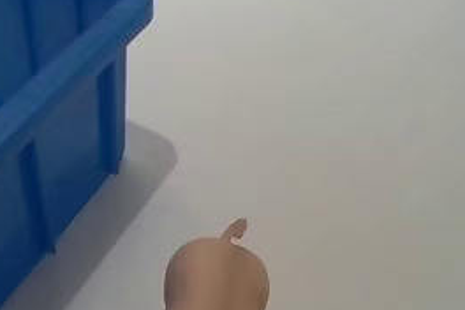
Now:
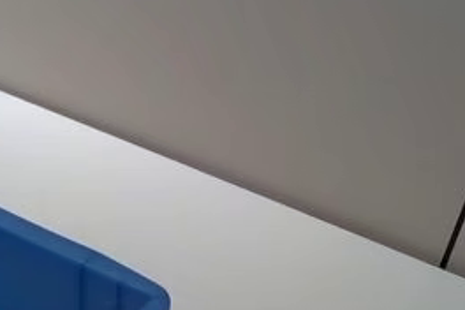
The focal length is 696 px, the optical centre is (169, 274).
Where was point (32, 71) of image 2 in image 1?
out of view
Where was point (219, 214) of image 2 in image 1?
out of view
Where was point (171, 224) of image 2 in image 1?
out of view
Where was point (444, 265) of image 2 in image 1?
out of view
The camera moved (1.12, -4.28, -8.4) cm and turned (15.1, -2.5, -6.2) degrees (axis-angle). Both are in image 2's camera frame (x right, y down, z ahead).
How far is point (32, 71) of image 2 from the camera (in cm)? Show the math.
Same point in image 1: out of view, so can't triangulate
Depth ≈ 66.3 cm
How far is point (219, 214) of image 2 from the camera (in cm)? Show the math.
Same point in image 1: out of view, so can't triangulate
Depth ≈ 54.3 cm
